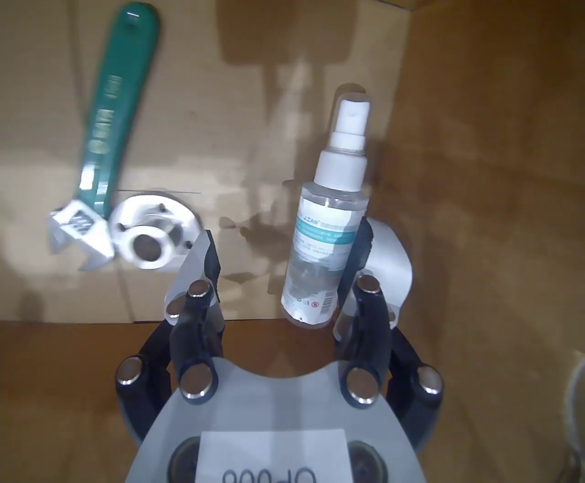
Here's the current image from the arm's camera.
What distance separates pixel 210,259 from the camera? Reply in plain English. 0.110 meters.
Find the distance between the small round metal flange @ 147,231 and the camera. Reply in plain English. 0.130 meters or so.
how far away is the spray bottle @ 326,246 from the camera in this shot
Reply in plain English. 0.117 meters.
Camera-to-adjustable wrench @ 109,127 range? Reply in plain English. Looks like 0.114 meters.
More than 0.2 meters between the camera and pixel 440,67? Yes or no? No
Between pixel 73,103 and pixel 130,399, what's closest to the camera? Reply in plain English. Pretty sure it's pixel 130,399.
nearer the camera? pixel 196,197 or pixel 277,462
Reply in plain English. Pixel 277,462 is closer.
